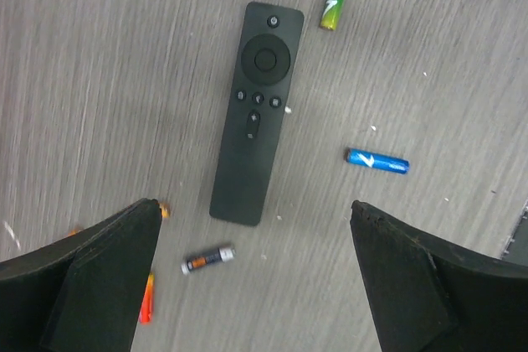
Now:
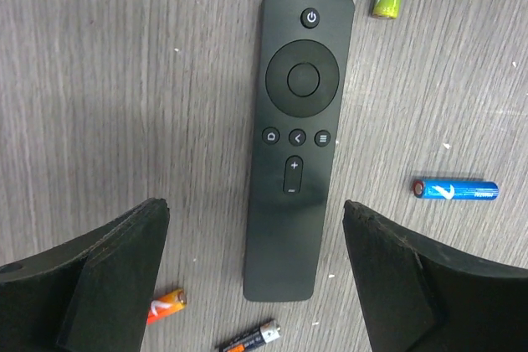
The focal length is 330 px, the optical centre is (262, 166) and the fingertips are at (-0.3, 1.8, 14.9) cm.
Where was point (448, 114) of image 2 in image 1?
[375, 104]
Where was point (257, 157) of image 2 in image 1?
[230, 109]
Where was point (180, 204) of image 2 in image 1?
[177, 139]
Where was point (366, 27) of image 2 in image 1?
[316, 34]
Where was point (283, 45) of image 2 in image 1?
[254, 36]
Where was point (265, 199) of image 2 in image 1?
[232, 141]
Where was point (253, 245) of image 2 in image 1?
[221, 174]
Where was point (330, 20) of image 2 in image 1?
[287, 24]
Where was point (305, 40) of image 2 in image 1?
[269, 34]
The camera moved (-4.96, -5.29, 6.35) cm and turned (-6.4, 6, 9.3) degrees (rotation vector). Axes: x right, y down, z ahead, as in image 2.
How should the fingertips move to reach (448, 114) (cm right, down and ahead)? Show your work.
Match in image 1: (375, 104)
Lens distortion: small
With the camera's turn undone = (375, 104) rotated by (6.4, -6, -9.3) degrees = (326, 52)
Parallax in x = 326 - 448 = -122 px
Pixels from centre = 326 - 262 = 64 px
Depth = (focal length * move right - pixels from centre * move ahead) / parallax = (330 * (-4.96) - 64 * 6.35) / (-122) = (-1636.8 - 406.4) / (-122) = -2043.2 / (-122) = 16.7 cm
Right of the camera = (x - centre x) * depth / focal length = (448 - 262) * 16.7 / 330 = 9.4 cm
Down from the camera = (y - centre y) * depth / focal length = (114 - 166) * 16.7 / 330 = -2.6 cm
Offset = (right, down, depth) - fingertips = (9.4, -2.6, 16.7) - (-0.3, 1.8, 14.9) = (9.7, -4.4, 1.8) cm
Would the fingertips close on that exact spot? no
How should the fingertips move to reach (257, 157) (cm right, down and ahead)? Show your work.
Match in image 1: (230, 109)
Lens distortion: small
With the camera's turn undone = (230, 109) rotated by (6.4, -6, -9.3) degrees = (181, 78)
Parallax in y = 78 - 157 = -79 px
Pixels from centre = 78 - 166 = -88 px
Depth = (focal length * move down - pixels from centre * move ahead) / parallax = (330 * (-5.29) - (-88) * 6.35) / (-79) = (-1745.7 - (-558.8)) / (-79) = -1186.9 / (-79) = 15.0 cm
Right of the camera = (x - centre x) * depth / focal length = (257 - 262) * 15.0 / 330 = -0.2 cm
Down from the camera = (y - centre y) * depth / focal length = (157 - 166) * 15.0 / 330 = -0.4 cm
Offset = (right, down, depth) - fingertips = (-0.2, -0.4, 15.0) - (-0.3, 1.8, 14.9) = (0.1, -2.2, 0.1) cm
Would the fingertips close on that exact spot? no
